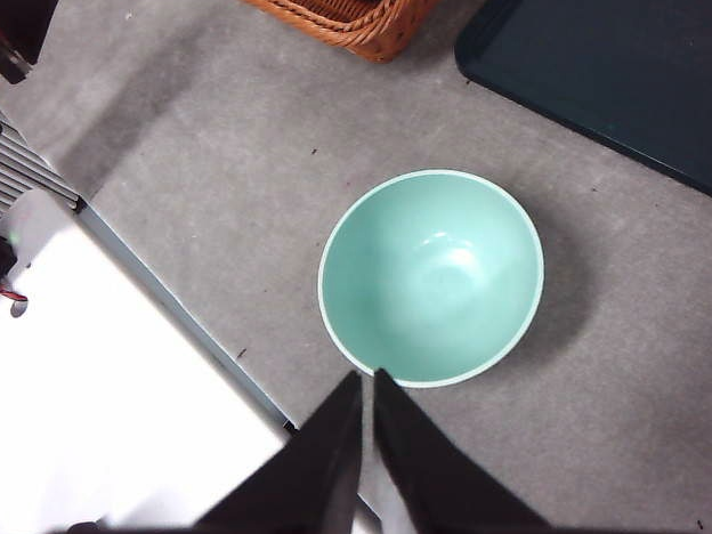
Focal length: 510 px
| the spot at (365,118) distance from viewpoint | 38 centimeters |
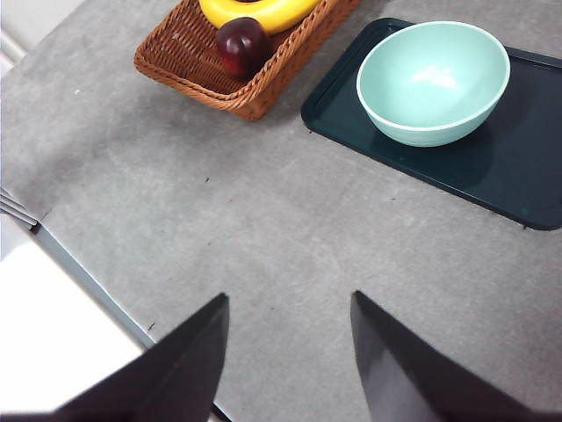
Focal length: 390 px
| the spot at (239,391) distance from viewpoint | 32 centimeters |
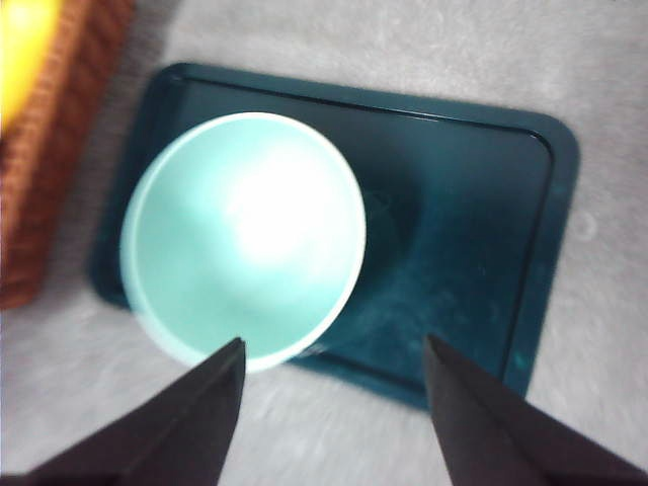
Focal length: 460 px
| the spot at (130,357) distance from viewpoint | 29 centimeters |
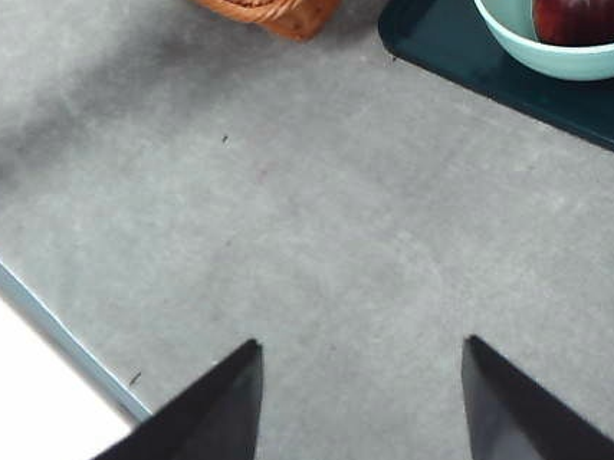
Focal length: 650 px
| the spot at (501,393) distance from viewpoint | 10 centimeters |
